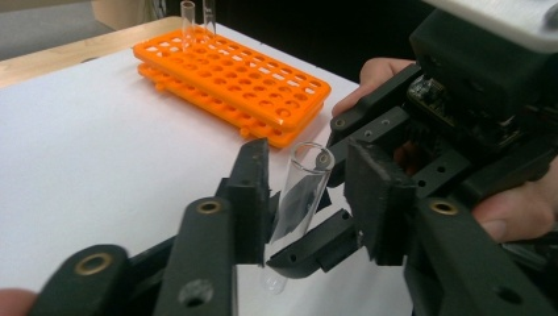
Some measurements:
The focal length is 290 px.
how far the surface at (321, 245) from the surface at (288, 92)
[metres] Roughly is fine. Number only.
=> 0.27
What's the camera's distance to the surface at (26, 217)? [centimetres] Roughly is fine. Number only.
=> 23
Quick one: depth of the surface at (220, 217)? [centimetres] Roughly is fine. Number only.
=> 7
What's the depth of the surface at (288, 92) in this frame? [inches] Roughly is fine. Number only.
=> 14
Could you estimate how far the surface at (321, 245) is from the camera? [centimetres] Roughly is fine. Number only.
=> 11
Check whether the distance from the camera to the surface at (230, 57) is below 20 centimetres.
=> no
